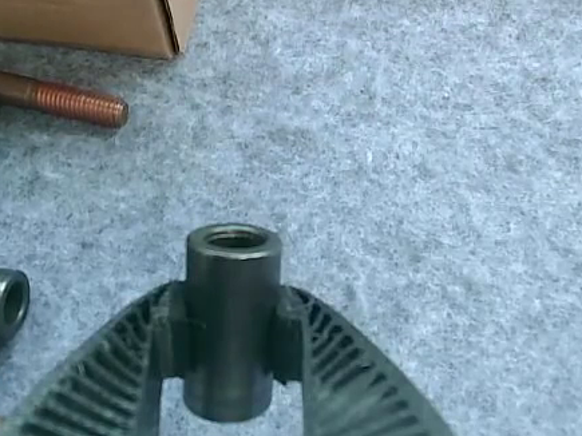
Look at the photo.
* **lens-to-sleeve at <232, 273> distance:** 0.110 meters
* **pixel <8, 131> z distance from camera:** 0.180 meters
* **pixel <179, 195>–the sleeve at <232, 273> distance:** 0.068 meters
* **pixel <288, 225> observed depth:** 0.169 meters
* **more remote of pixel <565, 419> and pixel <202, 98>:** pixel <202, 98>
